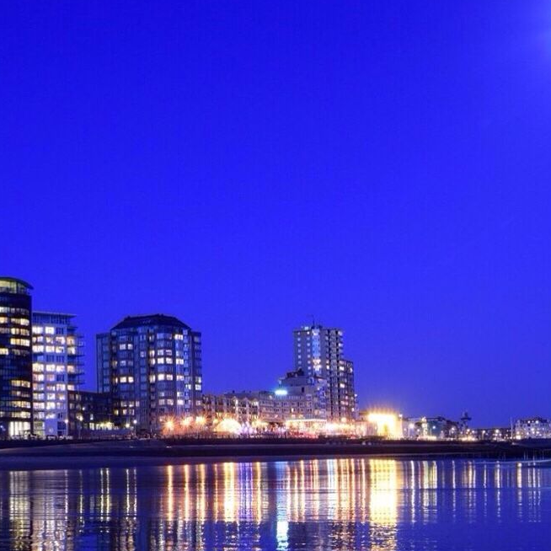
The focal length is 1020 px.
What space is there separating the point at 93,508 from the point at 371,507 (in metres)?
10.9

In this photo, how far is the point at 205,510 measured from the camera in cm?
3790

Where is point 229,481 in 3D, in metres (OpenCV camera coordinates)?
(-3.12, 14.06, 68.77)

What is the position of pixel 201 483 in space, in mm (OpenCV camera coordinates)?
(-4833, 13671, 66282)

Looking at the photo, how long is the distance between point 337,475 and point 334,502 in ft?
118

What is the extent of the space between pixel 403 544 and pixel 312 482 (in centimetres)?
4054

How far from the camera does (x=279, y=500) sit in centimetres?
4446

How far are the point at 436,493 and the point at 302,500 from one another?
9.79 m

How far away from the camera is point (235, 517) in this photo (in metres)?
34.3

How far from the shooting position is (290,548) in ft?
80.1

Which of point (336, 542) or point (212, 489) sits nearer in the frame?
point (336, 542)

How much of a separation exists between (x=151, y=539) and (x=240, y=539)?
2397mm

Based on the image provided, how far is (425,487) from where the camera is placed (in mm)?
57957

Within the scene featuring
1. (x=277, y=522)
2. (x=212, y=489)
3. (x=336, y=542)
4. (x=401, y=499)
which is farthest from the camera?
(x=212, y=489)

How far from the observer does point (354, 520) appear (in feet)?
107

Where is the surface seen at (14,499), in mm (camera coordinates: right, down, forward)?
(-12020, 10331, 46171)

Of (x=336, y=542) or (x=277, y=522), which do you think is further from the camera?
(x=277, y=522)

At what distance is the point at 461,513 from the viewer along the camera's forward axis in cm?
3632

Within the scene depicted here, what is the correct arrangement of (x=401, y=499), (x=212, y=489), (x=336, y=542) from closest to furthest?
(x=336, y=542), (x=401, y=499), (x=212, y=489)

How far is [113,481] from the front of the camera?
68575mm

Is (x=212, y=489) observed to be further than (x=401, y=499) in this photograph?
Yes

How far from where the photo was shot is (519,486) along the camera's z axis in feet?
191

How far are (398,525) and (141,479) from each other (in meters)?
43.9
